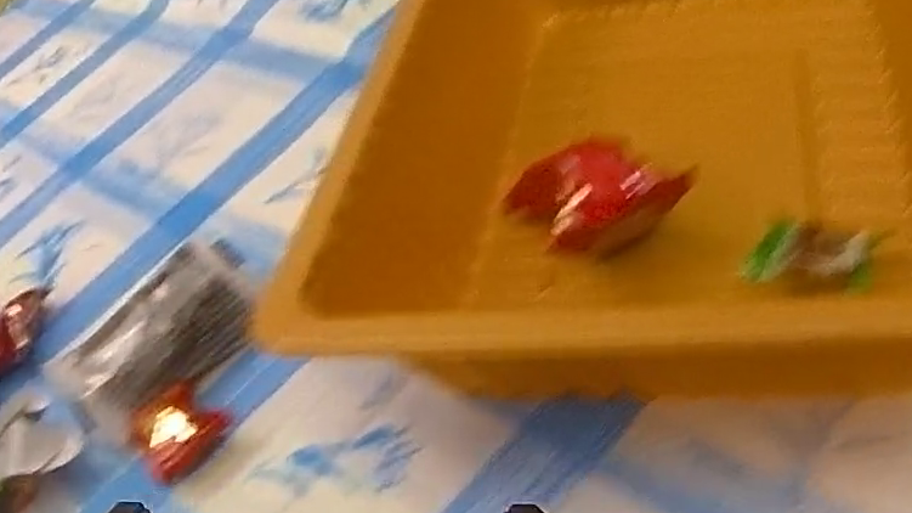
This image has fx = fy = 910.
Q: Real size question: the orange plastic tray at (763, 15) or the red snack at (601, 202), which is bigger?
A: The orange plastic tray
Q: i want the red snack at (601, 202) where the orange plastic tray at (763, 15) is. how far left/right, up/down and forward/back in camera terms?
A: Right 0.106 m, up 0.095 m and forward 0.075 m
